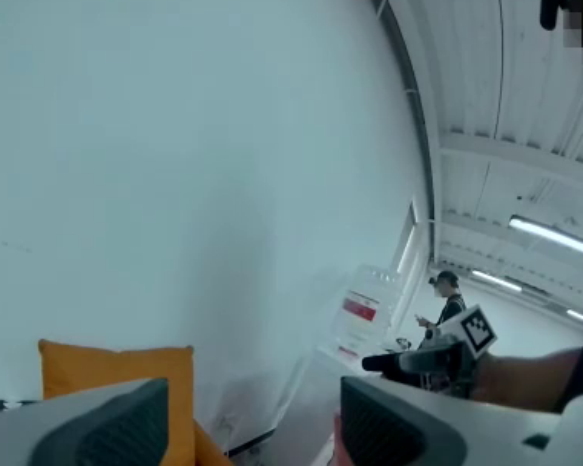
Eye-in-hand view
| depth of the orange pillow located at (117, 371) | 13.5 inches |
| sensor-to-spot at pixel (252, 137) distance | 25.0 inches |
| distance between the orange pillow located at (117, 371) and the spot at pixel (223, 433) | 30.4 inches |
| Euclidean the spot at pixel (459, 221)–the spot at pixel (149, 178) | 170.2 inches |
| foreground pick, the spot at pixel (149, 178) vs the spot at pixel (459, 221) | the spot at pixel (149, 178) |
| farthest of the spot at pixel (223, 433) and the spot at pixel (450, 348) | the spot at pixel (223, 433) |
